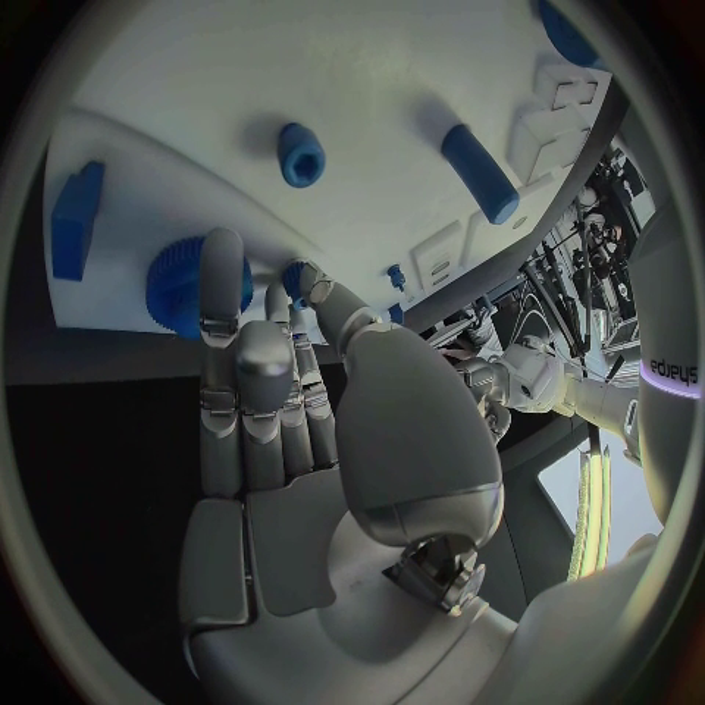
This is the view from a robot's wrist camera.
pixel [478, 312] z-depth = 1330 mm
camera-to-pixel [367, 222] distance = 106 mm
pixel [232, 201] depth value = 66 mm
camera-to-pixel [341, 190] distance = 78 mm
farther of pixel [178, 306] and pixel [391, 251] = pixel [391, 251]
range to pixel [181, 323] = 79 mm
